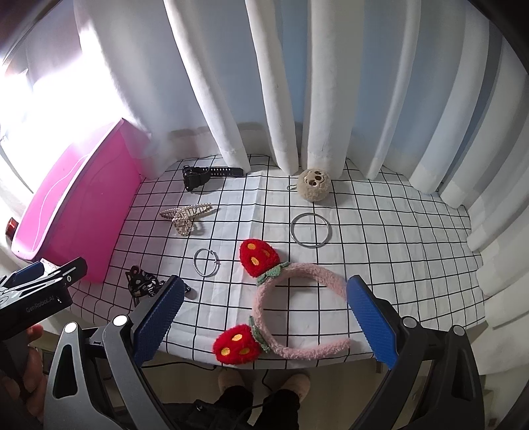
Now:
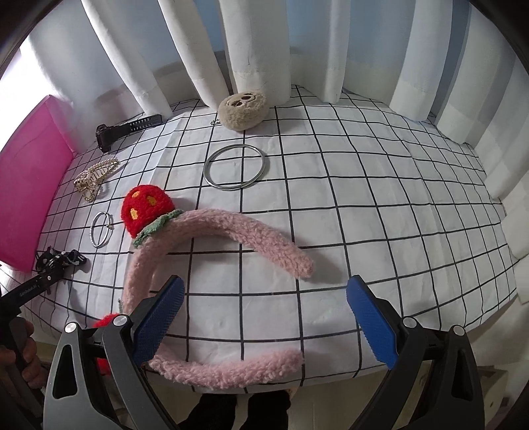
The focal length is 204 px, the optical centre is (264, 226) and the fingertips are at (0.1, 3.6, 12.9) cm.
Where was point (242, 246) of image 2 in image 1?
[319, 283]
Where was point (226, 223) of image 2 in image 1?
[315, 272]
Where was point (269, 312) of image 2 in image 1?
[334, 320]
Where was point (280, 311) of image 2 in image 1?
[339, 319]
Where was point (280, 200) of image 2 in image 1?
[339, 257]
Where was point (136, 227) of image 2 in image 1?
[259, 270]
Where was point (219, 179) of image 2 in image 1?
[301, 239]
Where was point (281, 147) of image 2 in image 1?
[338, 218]
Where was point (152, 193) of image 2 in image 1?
[266, 248]
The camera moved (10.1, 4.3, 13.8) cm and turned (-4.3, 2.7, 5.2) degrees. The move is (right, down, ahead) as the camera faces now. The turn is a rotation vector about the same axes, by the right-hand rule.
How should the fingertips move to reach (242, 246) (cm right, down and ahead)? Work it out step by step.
Same point in image 1: (319, 283)
Lens distortion: too large to triangulate
Estimated depth ≈ 18.4 cm
Right of the camera ≈ -2.1 cm
Down from the camera ≈ 1.9 cm
From the fingertips = (right, down, depth) − fingertips = (-2.1, 1.9, 18.4) − (0.1, 3.6, 12.9) = (-2.2, -1.7, 5.5) cm
Between the fingers? no
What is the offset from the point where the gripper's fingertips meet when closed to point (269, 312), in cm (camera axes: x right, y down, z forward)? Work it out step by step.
Same point in image 1: (334, 320)
Lens distortion: too large to triangulate
Estimated depth ≈ 15.4 cm
Right of the camera ≈ 0.4 cm
Down from the camera ≈ 7.0 cm
From the fingertips = (right, down, depth) − fingertips = (0.4, 7.0, 15.4) − (0.1, 3.6, 12.9) = (0.3, 3.4, 2.5) cm
Between the fingers? no
